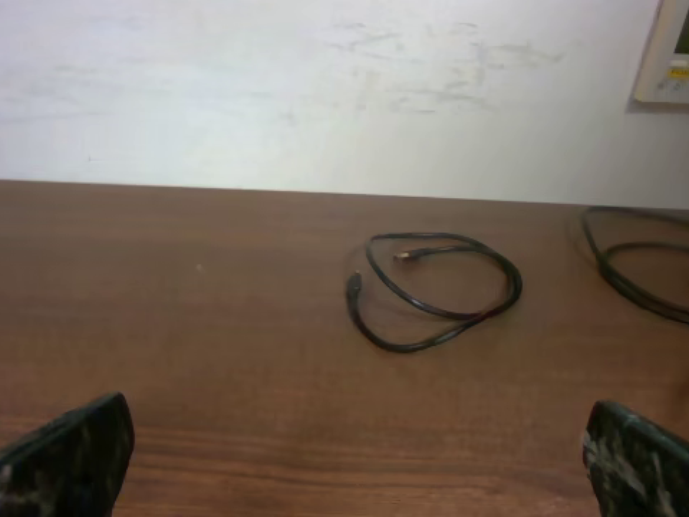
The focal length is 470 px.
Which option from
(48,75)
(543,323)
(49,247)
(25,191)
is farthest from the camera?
(25,191)

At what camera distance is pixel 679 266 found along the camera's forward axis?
0.487 meters

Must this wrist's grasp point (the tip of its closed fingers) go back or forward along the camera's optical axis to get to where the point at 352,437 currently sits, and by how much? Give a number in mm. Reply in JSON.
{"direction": "forward", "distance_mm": 199}

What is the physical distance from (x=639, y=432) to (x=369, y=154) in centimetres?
54.4

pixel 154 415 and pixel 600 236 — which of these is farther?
pixel 600 236

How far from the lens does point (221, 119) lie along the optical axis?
58.2cm

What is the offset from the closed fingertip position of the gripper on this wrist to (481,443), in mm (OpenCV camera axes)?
(83, 82, 196)

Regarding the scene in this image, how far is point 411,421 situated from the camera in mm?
305

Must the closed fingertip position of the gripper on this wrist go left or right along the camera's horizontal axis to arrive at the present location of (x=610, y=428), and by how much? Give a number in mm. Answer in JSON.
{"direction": "right", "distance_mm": 46}

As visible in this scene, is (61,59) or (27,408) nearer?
(27,408)

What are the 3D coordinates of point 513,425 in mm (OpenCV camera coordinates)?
(112, 111, 303)

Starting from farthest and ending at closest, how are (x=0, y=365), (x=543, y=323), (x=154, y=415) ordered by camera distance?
(x=543, y=323)
(x=0, y=365)
(x=154, y=415)

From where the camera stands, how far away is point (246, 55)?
543 millimetres

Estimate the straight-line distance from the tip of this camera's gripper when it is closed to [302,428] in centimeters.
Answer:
21.9

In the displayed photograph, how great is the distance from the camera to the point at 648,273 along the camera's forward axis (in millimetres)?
471

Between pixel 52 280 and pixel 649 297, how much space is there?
22.00 inches

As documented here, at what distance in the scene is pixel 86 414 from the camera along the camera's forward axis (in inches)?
3.30

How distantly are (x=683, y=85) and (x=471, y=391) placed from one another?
1.544 feet

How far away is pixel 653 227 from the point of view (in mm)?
565

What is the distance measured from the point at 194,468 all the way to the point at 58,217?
0.405 meters

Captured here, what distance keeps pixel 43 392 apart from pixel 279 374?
15.8cm

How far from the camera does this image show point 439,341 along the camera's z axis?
372 millimetres

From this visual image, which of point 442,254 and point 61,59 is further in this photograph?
point 61,59

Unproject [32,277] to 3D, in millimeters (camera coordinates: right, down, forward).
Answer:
(-291, 18, 442)

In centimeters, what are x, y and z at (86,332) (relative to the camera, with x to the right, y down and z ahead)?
(-20.5, 5.9, 37.7)

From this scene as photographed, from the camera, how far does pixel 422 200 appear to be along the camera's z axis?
61.5cm

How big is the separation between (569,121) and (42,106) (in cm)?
65.1
